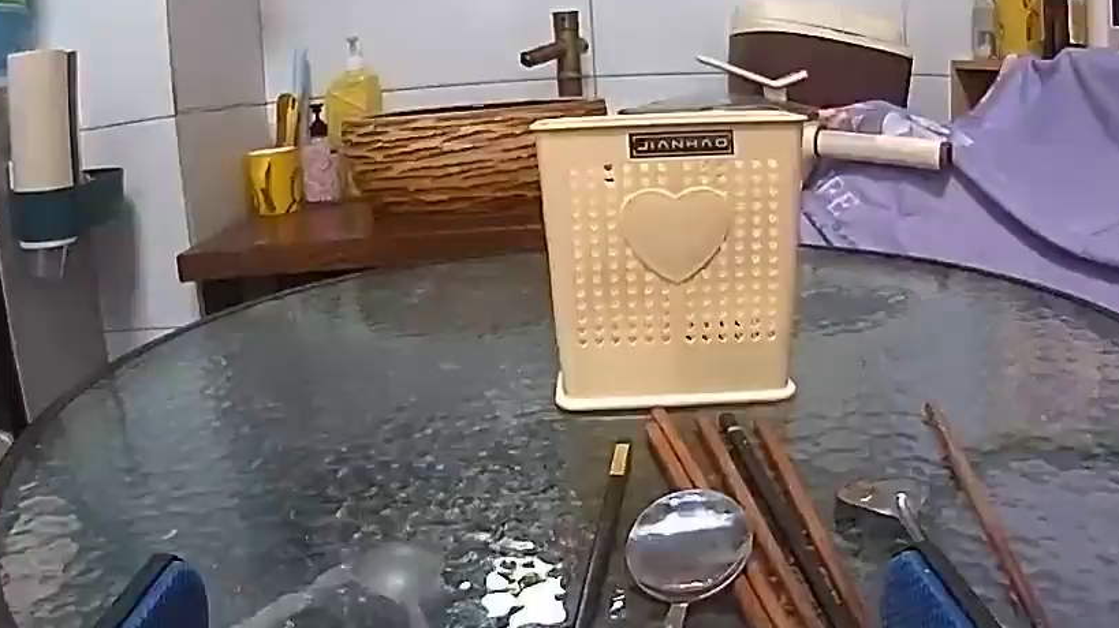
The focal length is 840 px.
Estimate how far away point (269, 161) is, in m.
1.268
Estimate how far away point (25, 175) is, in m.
0.838
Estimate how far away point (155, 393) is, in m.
0.522
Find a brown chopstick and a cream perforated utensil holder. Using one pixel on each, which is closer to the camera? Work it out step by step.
Brown chopstick: at (955, 456), depth ≈ 36.0 cm
Cream perforated utensil holder: at (667, 216), depth ≈ 42.4 cm
Compare the depths: 36.0 < 42.4
Closer to the camera: brown chopstick
